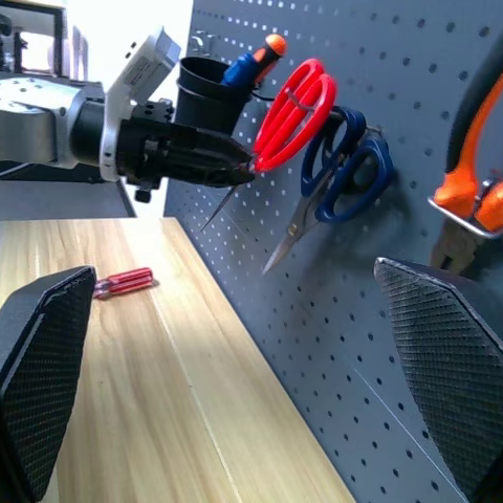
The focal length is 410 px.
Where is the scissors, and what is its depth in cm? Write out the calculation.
Location: (310, 89)
Opposite edges: (265, 171), (323, 69)
Apparent size = sqrt((323 - 265)**2 + (171 - 69)**2) = 117 px
Physical size ~ 8.0 cm
Depth = focal length * physical size / apparent size = 410 * 8.0 / 117 = 28.0 cm
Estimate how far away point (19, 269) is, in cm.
54.5
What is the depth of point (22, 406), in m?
0.064
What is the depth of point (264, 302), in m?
0.479
